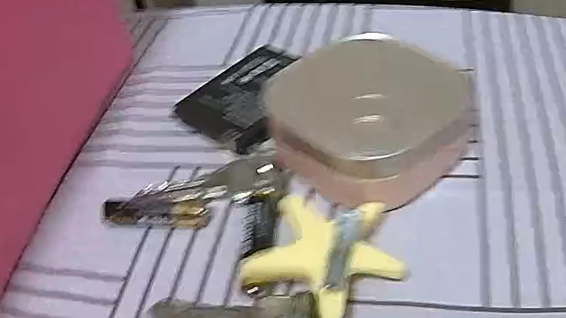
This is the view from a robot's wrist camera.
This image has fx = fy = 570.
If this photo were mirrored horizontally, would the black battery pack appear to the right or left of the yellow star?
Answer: right
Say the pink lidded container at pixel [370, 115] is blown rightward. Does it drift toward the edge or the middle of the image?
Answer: the edge
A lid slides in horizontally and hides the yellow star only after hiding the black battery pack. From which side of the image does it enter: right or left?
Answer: left
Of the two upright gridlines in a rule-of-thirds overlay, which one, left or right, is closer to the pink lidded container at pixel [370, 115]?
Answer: right
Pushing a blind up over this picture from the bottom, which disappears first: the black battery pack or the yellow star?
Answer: the yellow star
